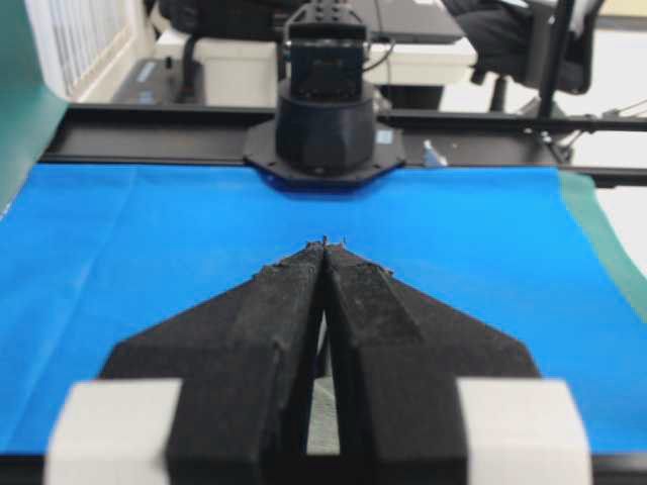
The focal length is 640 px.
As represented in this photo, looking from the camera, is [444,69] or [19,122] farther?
[444,69]

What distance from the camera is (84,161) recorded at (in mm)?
803

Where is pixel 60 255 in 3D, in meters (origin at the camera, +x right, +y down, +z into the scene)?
(-0.250, 0.017, 0.638)

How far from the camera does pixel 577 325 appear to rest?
0.57 meters

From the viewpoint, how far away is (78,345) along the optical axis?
534 mm

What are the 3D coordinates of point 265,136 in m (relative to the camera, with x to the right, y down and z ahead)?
(-0.059, -0.129, 0.815)

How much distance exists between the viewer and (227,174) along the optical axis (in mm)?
786

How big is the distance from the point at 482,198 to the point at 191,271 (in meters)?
0.36

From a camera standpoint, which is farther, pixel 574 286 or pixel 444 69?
pixel 444 69

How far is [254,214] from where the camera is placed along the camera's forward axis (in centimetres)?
71.7

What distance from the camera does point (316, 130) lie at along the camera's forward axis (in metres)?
0.70

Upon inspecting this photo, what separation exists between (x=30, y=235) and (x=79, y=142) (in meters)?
0.21

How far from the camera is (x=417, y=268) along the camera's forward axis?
25.31 inches

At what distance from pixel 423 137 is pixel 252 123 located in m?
0.23

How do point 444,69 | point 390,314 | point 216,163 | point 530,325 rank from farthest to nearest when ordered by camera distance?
point 444,69 > point 216,163 > point 530,325 > point 390,314

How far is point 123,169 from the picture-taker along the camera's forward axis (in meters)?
0.79

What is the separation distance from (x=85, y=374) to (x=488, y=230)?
1.434 ft

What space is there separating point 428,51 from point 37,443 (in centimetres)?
107.1

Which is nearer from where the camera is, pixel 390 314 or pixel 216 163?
pixel 390 314

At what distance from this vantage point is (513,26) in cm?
163.3

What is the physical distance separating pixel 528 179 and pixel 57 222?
546 mm

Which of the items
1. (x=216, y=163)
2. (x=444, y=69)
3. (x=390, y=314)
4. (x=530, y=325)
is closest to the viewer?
(x=390, y=314)

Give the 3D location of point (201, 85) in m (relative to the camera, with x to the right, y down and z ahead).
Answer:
(-0.240, -0.334, 1.401)
